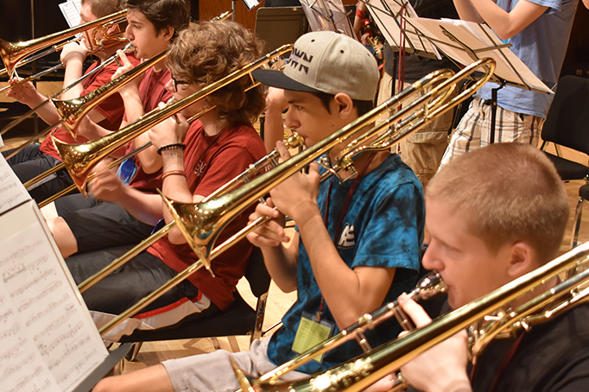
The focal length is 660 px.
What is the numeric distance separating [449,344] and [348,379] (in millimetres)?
220

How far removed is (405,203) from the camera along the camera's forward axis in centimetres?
148

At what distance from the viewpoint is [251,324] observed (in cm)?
196

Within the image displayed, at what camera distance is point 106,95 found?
8.28 feet

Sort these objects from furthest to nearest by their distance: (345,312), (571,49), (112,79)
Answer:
1. (571,49)
2. (112,79)
3. (345,312)

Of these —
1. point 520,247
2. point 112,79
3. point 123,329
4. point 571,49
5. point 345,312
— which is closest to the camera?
point 520,247

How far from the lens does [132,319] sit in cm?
188

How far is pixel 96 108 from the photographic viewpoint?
3055mm

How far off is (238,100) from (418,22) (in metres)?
0.89

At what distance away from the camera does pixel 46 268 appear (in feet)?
3.53

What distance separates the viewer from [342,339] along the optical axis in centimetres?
114

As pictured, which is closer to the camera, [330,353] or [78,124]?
[330,353]

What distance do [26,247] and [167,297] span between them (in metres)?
0.88

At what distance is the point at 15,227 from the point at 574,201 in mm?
3973

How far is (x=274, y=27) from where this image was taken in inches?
182

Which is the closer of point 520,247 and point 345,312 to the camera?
point 520,247

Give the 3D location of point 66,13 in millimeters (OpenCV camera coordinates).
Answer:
(-1359, -1090, 3935)

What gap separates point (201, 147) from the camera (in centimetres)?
216

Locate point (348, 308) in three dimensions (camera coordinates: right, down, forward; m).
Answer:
(0.11, 0.24, 1.39)

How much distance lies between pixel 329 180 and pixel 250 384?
79 centimetres

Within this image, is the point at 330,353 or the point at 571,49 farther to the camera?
the point at 571,49

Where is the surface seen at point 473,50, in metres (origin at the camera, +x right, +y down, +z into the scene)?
(0.64, -0.52, 2.40)

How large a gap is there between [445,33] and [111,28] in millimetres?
1777
